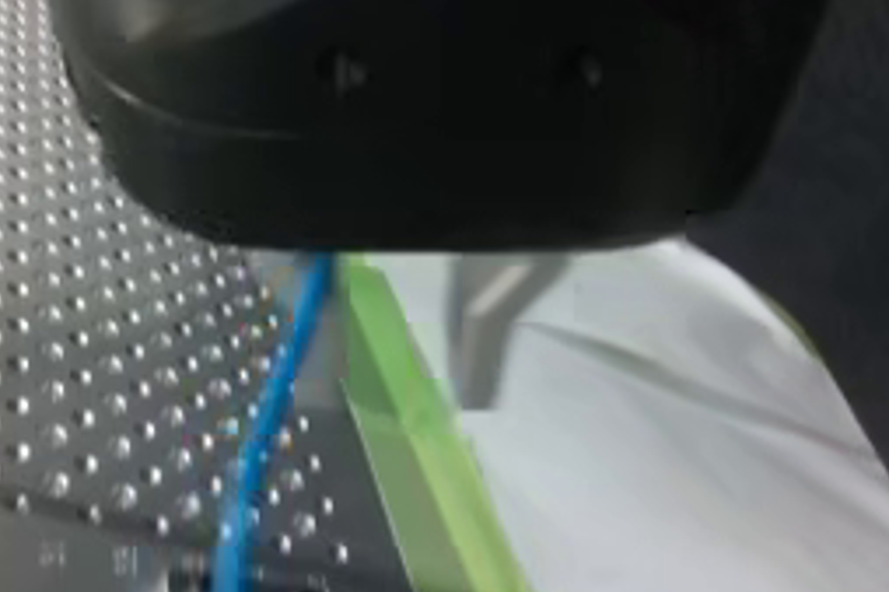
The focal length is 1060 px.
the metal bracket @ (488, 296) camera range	54.3 cm
